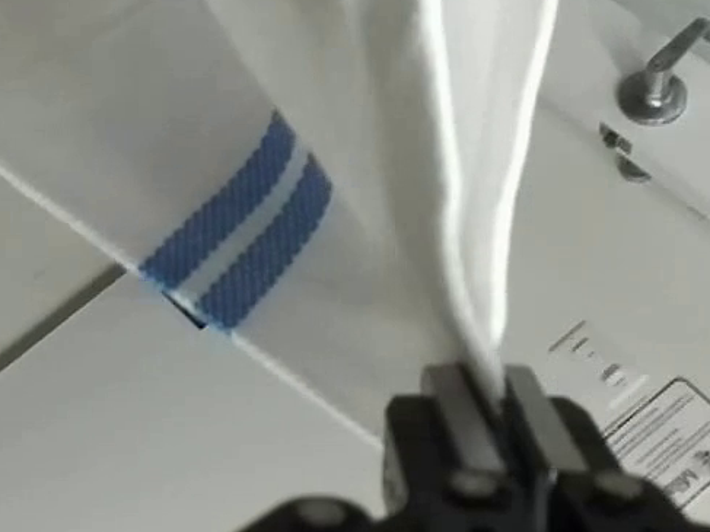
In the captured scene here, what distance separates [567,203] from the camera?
155.5 cm

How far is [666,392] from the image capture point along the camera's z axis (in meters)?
1.370

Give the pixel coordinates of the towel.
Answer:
(31, 40)

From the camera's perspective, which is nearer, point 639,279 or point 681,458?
point 681,458

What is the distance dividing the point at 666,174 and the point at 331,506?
4.782 ft

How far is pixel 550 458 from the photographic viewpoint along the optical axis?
13.9cm

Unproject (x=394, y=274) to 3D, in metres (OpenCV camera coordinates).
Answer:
(0.006, 0.002, 0.177)

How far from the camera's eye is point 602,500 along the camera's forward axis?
0.419 feet

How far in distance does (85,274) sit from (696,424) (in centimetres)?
93.1

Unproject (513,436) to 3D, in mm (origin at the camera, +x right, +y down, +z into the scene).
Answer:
(21, 23, 146)

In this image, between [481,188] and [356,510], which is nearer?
[356,510]

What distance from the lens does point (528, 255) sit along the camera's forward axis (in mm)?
1523

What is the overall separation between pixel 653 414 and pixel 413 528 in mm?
1296

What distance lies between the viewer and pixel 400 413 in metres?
0.158

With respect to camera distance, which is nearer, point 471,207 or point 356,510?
point 356,510

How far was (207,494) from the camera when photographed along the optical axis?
1435mm

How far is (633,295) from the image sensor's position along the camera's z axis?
1453 mm

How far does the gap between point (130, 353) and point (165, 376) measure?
72 mm
